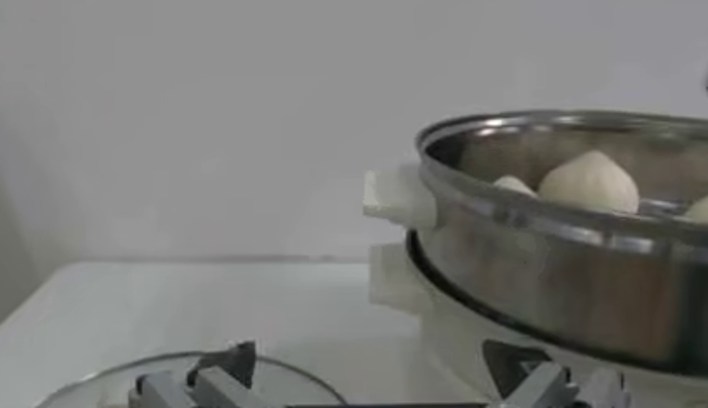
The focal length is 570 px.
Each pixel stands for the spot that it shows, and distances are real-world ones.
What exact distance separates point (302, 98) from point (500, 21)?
9.34 inches

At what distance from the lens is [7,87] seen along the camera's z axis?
0.648 m

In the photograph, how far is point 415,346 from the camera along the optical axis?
0.547 meters

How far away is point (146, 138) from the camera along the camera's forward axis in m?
0.671

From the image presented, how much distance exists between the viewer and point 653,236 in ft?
0.808

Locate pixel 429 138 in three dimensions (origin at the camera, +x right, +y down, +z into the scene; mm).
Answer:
(54, -47, 416)

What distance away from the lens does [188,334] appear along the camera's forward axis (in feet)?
1.831

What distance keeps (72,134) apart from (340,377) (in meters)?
0.433

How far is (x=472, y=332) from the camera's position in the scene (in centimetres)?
32.5

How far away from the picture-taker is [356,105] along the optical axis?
66.7 cm

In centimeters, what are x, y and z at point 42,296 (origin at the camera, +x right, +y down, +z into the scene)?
(-34.7, 10.2, 62.2)

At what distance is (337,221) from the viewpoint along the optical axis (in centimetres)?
71.2

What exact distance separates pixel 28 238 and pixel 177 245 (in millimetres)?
187

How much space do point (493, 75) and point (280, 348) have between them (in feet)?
1.262

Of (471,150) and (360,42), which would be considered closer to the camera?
(471,150)

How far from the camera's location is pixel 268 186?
694 millimetres

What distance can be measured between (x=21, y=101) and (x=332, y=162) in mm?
368

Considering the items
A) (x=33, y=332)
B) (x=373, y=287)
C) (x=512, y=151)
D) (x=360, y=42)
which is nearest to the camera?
(x=373, y=287)

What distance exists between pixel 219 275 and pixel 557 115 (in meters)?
0.417

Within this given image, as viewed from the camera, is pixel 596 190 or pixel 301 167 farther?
pixel 301 167

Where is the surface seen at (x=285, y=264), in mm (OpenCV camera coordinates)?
(-86, 76, 710)

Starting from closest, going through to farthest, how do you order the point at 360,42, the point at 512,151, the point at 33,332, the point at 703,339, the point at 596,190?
the point at 703,339
the point at 596,190
the point at 512,151
the point at 33,332
the point at 360,42

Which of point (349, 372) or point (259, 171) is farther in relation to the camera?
point (259, 171)
